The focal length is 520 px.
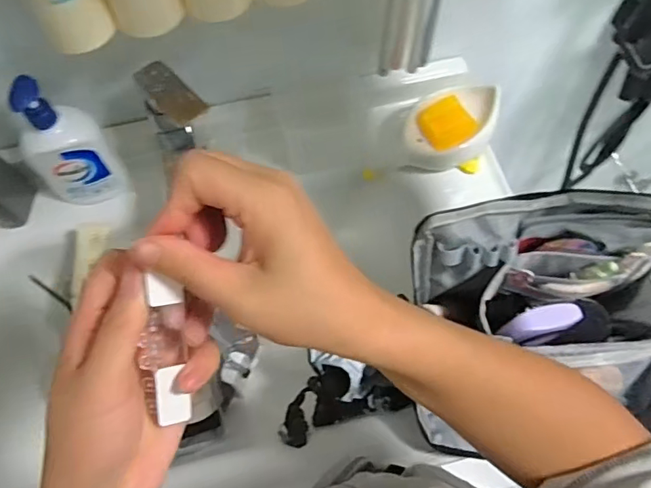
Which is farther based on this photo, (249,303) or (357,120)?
(357,120)

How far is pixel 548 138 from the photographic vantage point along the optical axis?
1.033 metres

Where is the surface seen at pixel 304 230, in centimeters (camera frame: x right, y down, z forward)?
(-0.9, -0.6, 21.7)

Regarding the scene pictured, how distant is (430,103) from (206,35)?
0.946 ft

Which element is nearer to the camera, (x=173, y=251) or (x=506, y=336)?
(x=173, y=251)

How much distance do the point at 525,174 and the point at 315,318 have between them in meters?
1.021

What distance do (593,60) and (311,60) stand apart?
47.8 centimetres

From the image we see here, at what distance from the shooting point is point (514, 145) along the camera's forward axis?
1054 millimetres

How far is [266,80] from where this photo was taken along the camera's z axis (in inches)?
25.22

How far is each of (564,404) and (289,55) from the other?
0.507 m

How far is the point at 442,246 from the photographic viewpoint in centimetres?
47.7

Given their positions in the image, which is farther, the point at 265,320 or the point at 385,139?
the point at 385,139

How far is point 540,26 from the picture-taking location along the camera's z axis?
77.5cm

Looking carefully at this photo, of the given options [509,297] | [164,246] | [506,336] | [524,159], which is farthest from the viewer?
[524,159]

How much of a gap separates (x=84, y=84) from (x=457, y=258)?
470 millimetres

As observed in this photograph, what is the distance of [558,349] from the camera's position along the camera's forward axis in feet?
1.656

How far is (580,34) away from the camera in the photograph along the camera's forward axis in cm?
78.8

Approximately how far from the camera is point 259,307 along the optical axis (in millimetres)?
220

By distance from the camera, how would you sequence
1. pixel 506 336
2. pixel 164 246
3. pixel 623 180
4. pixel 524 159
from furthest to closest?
pixel 623 180, pixel 524 159, pixel 506 336, pixel 164 246

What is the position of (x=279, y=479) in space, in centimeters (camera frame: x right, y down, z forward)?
(-4.6, 23.8, 52.0)

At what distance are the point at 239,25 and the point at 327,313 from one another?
19.22 inches

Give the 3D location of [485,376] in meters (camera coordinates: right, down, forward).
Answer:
(0.081, 0.067, 0.262)

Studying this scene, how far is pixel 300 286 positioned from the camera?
219 millimetres
